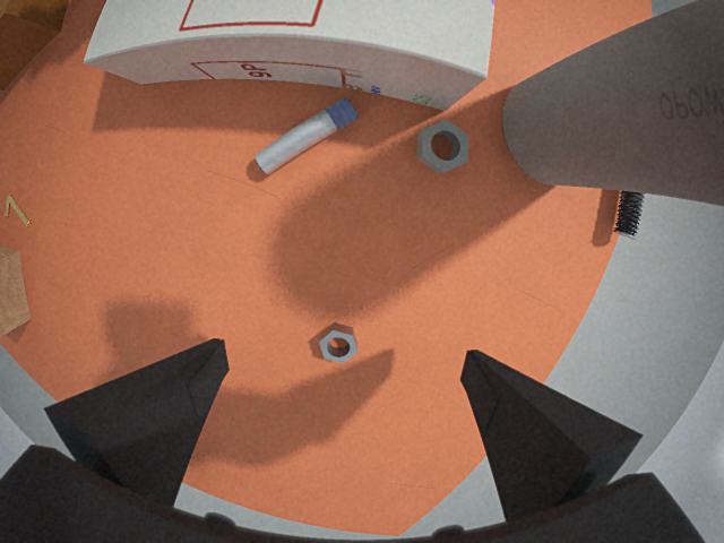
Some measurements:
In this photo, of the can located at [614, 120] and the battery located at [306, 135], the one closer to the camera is the can.
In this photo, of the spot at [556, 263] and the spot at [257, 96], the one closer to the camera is the spot at [257, 96].
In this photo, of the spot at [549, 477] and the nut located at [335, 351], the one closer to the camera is the spot at [549, 477].
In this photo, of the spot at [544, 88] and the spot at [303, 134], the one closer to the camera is the spot at [544, 88].
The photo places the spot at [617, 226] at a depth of 11.6 cm.
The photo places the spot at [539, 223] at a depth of 12.5 cm.
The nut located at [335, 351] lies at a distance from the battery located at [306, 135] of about 9.7 cm.
